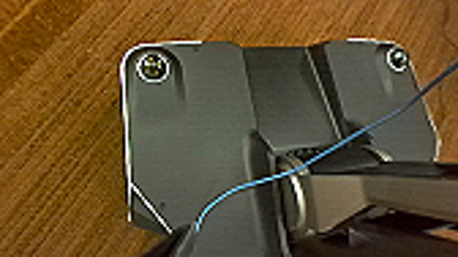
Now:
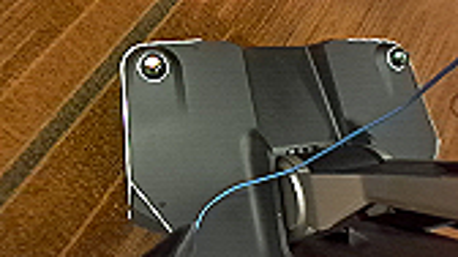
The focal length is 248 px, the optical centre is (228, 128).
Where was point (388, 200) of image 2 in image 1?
[389, 203]
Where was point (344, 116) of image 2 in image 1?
[344, 116]
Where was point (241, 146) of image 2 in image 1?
[241, 147]
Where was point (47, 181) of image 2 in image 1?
[47, 182]
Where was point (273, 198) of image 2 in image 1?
[274, 199]
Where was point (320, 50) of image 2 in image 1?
[320, 50]
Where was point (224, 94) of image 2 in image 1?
[225, 95]
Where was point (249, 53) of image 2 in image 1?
[249, 53]
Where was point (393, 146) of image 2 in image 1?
[394, 147]
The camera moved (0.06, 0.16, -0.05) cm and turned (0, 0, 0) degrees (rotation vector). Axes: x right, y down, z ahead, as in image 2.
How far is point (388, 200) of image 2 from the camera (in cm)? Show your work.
In image 1: (389, 203)
Lens distortion: small
Corrected for the turn = (389, 203) rotated by (0, 0, 0) degrees = (389, 203)
Parallax in y = 203 - 200 = 3 px, too small to triangulate
Estimated depth ≈ 23.7 cm
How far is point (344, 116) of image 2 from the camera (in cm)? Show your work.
In image 1: (344, 116)
Lens distortion: small
Corrected for the turn = (344, 116) rotated by (0, 0, 0) degrees = (344, 116)
Parallax in x = 344 - 344 = 0 px, too small to triangulate
Estimated depth ≈ 50.9 cm
